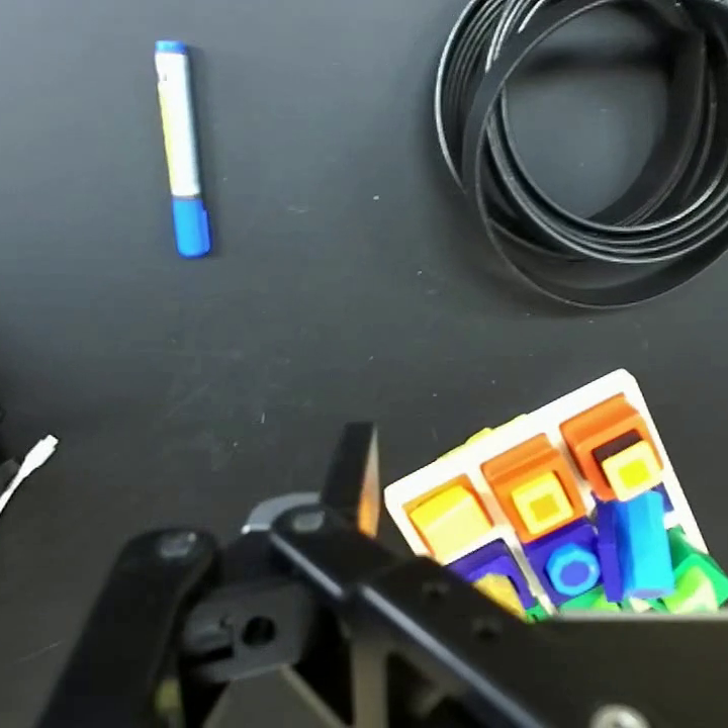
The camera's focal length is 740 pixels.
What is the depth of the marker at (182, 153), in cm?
43.4
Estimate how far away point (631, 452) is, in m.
0.517
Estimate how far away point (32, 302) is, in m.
0.490
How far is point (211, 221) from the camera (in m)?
0.489
